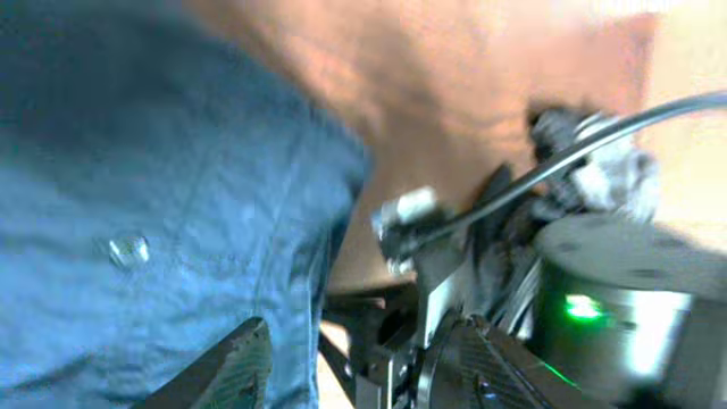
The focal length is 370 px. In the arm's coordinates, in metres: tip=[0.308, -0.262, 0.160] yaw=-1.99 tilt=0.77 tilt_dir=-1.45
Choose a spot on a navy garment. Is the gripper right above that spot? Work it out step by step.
Navy garment: pixel (170, 152)
Going straight down, the gripper lands at: (187, 238)
Gap right in the picture: about -0.008 m
Gap up in the picture: about 0.051 m
Picture right, in the arm's axes = (cos(yaw), sin(yaw)) = (cos(-1.99), sin(-1.99)) = (-0.407, -0.913)
Picture up, in the arm's axes = (-sin(yaw), cos(yaw)) = (0.913, -0.407)
Move = gap right * picture right + gap up * picture up = -0.008 * (-0.407, -0.913) + 0.051 * (0.913, -0.407) = (0.050, -0.013) m
Goal = tip + move = (0.308, -0.262) + (0.050, -0.013) = (0.358, -0.275) m
Length of the move = sqrt(0.050^2 + (-0.013)^2) = 0.052 m
Lined up (within 0.02 m)? 0.052 >= 0.02, so no
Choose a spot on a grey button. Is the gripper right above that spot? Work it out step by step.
Grey button: pixel (127, 245)
Going straight down, the gripper lands at: (187, 238)
Gap right in the picture: about -0.031 m
Gap up in the picture: about -0.002 m
Picture right, in the arm's axes = (cos(yaw), sin(yaw)) = (cos(-1.99), sin(-1.99)) = (-0.407, -0.913)
Picture up, in the arm's axes = (-sin(yaw), cos(yaw)) = (0.913, -0.407)
Move = gap right * picture right + gap up * picture up = -0.031 * (-0.407, -0.913) + (-0.002) * (0.913, -0.407) = (0.011, 0.029) m
Goal = tip + move = (0.308, -0.262) + (0.011, 0.029) = (0.319, -0.233) m
Length of the move = sqrt(0.011^2 + 0.029^2) = 0.031 m
Lined up (within 0.02 m)? 0.031 >= 0.02, so no
